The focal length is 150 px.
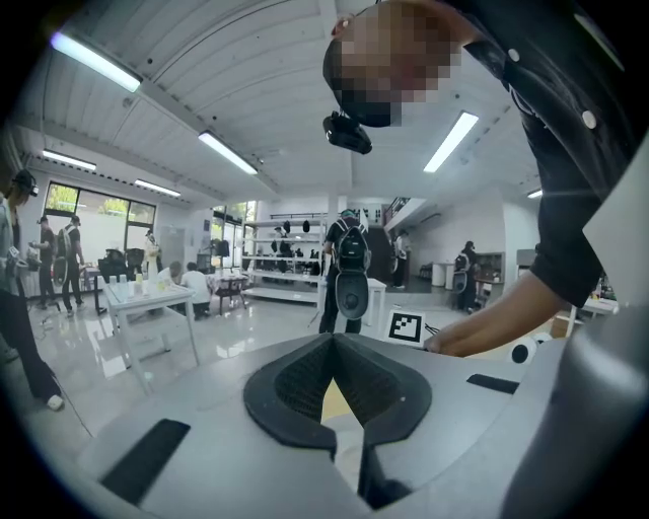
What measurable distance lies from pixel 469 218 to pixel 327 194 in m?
3.52

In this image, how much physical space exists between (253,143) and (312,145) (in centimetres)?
94.9

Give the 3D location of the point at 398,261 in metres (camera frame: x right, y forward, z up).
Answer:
(2.001, 4.170, -0.069)

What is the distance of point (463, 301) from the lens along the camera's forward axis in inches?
102.30

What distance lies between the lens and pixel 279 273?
3230 millimetres

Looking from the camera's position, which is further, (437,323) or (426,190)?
(426,190)

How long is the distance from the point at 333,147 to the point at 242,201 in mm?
2902

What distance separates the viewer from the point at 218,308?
7.835 ft

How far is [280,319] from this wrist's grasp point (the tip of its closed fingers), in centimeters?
251.1

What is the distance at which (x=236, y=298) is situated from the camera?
120.60 inches

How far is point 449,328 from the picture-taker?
218mm

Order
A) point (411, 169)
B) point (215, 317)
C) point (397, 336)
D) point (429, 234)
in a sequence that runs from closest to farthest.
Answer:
point (397, 336), point (215, 317), point (411, 169), point (429, 234)

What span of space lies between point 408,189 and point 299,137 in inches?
102.19

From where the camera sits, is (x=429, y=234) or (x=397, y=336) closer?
(x=397, y=336)

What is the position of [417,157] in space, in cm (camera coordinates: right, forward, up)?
(150.9, 210.6, 171.5)

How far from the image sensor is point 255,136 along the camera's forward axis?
1780mm

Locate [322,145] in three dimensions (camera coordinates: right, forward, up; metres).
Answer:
(-0.080, 2.073, 1.768)

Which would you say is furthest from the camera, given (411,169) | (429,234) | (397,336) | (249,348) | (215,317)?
(429,234)

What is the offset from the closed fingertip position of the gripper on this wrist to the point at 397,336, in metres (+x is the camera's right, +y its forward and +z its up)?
(0.108, 0.121, -0.078)

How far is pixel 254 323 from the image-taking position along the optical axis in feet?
6.76

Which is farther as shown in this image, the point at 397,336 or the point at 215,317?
the point at 215,317

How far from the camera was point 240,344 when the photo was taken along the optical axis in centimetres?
151.7

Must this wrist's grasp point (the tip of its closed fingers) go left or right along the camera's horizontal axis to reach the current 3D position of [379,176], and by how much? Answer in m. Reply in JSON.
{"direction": "right", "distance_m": 1.079}

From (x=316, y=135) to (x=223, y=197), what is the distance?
3359 millimetres

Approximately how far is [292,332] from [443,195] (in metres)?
4.26

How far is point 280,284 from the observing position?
3.94m

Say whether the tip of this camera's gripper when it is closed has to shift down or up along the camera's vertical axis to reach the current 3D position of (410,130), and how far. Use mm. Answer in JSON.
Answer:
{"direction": "up", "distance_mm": 1794}
